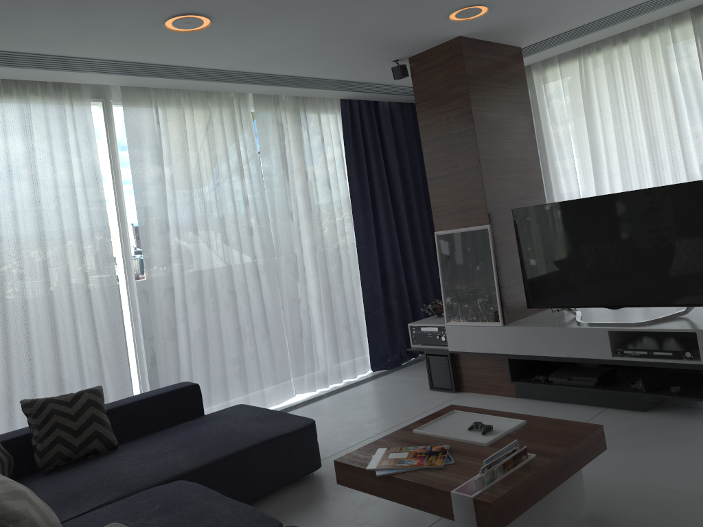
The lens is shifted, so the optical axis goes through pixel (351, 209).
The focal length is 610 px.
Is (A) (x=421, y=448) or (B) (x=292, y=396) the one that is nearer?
(A) (x=421, y=448)

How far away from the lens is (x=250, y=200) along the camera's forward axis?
4.94 metres

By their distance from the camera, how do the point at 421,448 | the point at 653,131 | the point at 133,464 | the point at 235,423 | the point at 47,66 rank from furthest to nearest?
1. the point at 653,131
2. the point at 47,66
3. the point at 235,423
4. the point at 133,464
5. the point at 421,448

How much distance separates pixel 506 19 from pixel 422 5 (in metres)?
0.80

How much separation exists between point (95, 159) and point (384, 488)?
3.00 metres

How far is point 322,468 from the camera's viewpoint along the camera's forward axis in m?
3.41

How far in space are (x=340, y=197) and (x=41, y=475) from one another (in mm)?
3264

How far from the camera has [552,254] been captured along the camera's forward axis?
4050 mm

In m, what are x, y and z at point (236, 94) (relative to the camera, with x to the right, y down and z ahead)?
(-0.94, -0.94, 4.94)

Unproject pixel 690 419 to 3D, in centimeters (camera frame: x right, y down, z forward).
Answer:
(186, 115, 332)

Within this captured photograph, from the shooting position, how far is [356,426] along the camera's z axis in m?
4.06

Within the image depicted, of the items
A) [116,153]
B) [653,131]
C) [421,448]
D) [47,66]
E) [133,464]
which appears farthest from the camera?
[653,131]

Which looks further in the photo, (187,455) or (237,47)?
(237,47)

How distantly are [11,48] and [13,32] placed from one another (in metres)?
0.24

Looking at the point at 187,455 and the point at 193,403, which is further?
the point at 193,403

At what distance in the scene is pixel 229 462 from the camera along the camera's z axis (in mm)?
2950

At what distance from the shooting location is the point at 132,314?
14.1ft

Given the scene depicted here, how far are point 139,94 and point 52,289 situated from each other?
4.92ft

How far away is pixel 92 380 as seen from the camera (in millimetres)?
4016

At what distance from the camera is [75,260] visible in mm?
4035

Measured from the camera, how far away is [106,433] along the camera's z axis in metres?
3.20

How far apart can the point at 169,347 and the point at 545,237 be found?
273 centimetres

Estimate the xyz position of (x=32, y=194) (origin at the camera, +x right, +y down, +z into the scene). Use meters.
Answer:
(-2.04, -0.09, 3.87)
